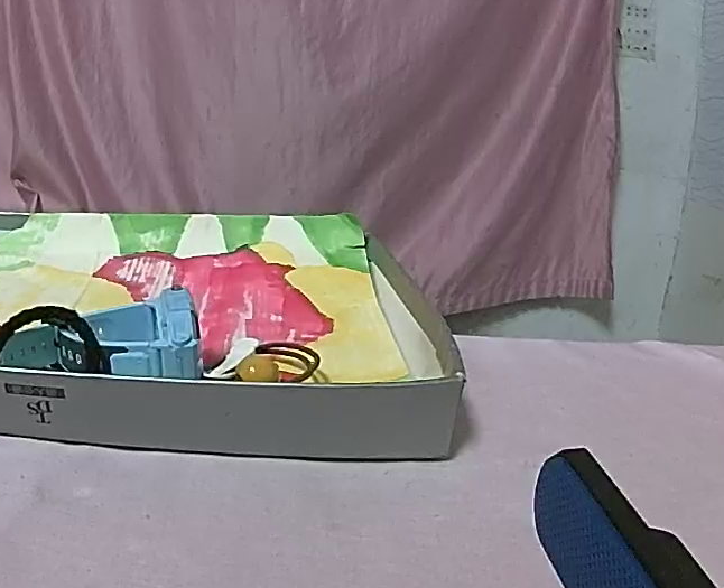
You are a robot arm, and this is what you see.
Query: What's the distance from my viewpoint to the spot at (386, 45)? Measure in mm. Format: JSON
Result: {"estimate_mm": 1272}
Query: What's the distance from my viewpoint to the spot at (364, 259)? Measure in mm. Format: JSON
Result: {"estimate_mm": 469}
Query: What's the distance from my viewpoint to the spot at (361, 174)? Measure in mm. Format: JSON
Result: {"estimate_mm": 1360}
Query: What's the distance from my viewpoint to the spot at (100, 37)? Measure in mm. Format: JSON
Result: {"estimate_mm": 1265}
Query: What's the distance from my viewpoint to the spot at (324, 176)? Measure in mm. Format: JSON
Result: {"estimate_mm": 1357}
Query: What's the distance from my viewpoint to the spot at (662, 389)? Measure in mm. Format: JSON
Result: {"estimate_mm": 355}
